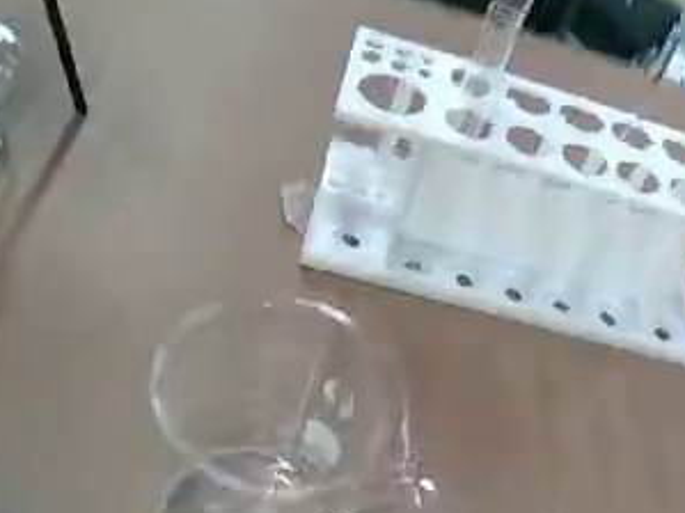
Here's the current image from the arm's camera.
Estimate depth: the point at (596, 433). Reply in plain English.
Looks like 41.6 cm.
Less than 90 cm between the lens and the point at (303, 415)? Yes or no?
Yes.
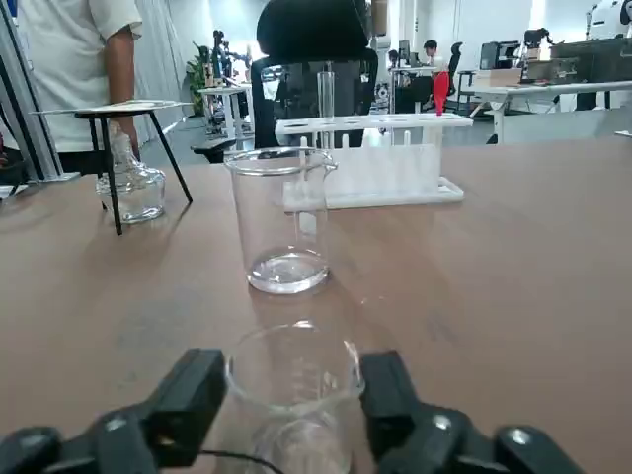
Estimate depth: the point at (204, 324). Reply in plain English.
Looks like 26.4 cm.
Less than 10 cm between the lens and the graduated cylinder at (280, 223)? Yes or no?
No.
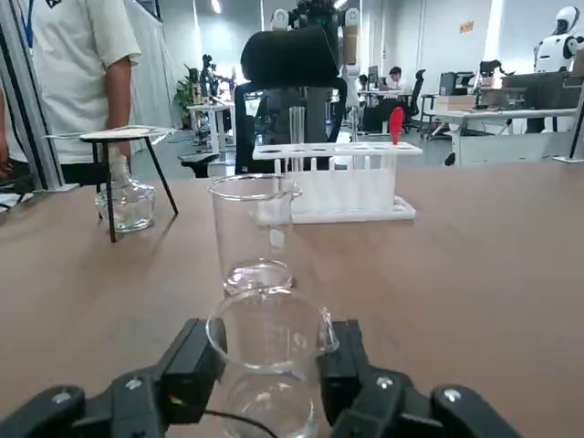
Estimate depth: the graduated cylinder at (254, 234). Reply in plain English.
Looks like 29.3 cm.
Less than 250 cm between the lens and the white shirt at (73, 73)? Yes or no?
Yes.
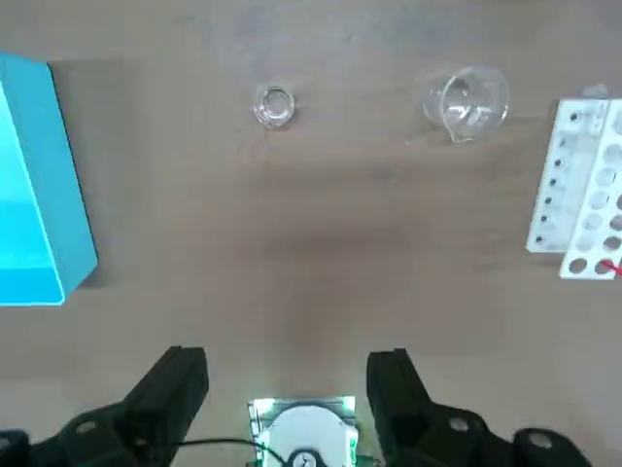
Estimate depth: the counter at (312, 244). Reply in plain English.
Looks like 58.4 cm.
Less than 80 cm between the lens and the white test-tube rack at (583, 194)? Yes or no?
Yes.
